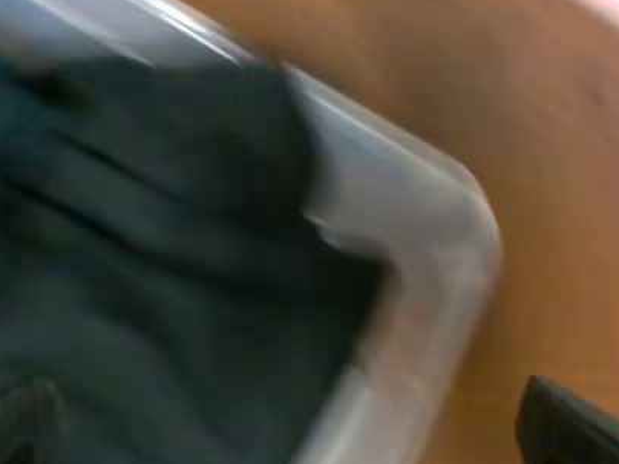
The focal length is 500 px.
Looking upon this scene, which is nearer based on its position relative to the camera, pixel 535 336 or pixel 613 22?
pixel 535 336

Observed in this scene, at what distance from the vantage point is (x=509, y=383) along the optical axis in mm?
359

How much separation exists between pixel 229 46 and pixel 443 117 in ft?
0.707

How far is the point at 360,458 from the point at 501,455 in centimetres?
19.6

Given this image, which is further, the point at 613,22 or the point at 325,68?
the point at 613,22

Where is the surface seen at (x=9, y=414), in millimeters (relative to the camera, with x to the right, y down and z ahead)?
(-48, 29, 77)

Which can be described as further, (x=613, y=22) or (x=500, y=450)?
(x=613, y=22)

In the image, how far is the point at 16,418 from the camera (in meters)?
0.078

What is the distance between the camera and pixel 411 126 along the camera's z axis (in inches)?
14.20

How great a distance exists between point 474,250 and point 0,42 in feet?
0.792

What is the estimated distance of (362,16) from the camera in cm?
36.0

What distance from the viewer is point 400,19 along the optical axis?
14.49 inches

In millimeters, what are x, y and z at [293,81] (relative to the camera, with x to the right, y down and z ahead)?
(-7, -61, 202)

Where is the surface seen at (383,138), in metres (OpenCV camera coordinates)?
(0.030, -0.039, 0.207)

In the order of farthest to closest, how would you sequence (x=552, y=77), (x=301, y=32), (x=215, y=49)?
1. (x=552, y=77)
2. (x=301, y=32)
3. (x=215, y=49)

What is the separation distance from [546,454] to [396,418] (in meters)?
0.119

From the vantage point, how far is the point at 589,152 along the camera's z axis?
1.313 ft

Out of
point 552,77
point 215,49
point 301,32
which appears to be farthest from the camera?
point 552,77

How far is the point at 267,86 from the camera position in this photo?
0.674 ft

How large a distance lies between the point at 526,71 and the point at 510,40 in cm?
2.7

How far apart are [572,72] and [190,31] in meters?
0.335

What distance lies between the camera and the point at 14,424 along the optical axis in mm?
77

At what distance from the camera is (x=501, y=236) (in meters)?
0.371
